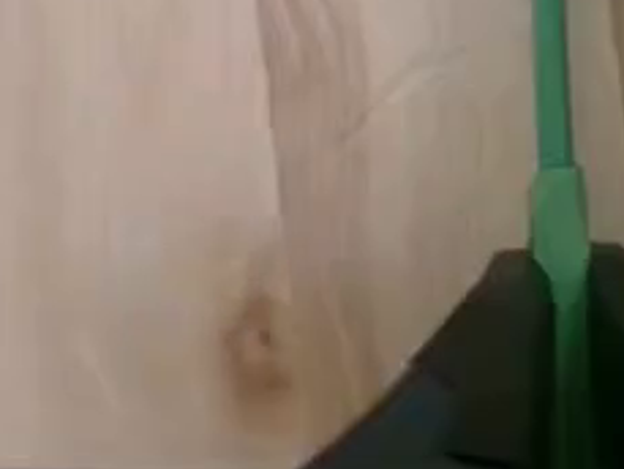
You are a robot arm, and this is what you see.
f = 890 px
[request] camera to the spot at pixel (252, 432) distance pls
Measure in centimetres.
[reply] From the viewpoint of this photo, the spot at pixel (252, 432) is 12.7 centimetres away.
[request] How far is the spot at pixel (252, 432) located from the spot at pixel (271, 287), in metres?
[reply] The spot at pixel (252, 432) and the spot at pixel (271, 287) are 0.020 metres apart.
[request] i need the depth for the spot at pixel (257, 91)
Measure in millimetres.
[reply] From where the picture was taken, the spot at pixel (257, 91) is about 123 millimetres away.
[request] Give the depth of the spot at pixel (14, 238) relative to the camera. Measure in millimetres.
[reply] The estimated depth of the spot at pixel (14, 238) from the camera is 130 millimetres.
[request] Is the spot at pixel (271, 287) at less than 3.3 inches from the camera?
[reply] no
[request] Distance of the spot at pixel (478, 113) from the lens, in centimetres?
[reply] In this image, the depth of the spot at pixel (478, 113) is roughly 11.8 centimetres.
